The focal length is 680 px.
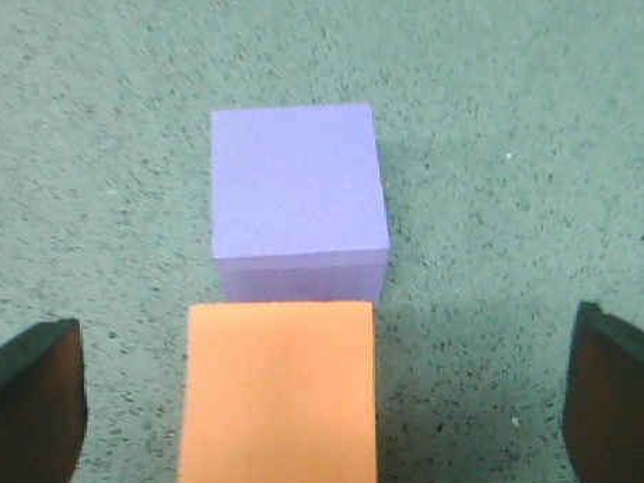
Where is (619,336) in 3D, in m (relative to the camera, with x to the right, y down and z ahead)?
(0.038, 0.012, 0.090)

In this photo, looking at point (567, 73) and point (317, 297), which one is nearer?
point (317, 297)

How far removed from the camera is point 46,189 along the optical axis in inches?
12.24

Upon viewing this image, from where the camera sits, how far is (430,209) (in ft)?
1.005

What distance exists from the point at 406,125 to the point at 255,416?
0.169m

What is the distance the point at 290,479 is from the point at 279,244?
0.074 metres

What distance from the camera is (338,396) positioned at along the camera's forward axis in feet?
0.696

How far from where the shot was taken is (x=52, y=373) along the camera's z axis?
0.295ft

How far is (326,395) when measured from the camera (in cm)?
21.3

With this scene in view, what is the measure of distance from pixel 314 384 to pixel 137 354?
0.313 ft

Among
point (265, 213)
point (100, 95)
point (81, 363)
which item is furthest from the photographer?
point (100, 95)

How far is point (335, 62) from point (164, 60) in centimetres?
8.7

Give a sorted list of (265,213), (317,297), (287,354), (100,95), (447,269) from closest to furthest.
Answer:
(287,354) < (265,213) < (317,297) < (447,269) < (100,95)

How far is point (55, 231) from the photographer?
11.86 inches

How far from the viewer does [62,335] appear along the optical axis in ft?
0.306

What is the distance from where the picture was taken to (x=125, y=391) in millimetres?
271

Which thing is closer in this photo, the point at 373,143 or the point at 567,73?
the point at 373,143

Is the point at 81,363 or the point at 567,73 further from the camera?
the point at 567,73

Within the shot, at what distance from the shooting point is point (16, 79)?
1.110 ft

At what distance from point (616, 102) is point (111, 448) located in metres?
0.274

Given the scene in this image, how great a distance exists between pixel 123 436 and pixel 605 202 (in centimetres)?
22.5

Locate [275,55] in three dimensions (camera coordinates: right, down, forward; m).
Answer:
(-0.024, -0.095, 0.345)

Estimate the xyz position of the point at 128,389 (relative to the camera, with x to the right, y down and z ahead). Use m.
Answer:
(-0.075, 0.057, 0.272)
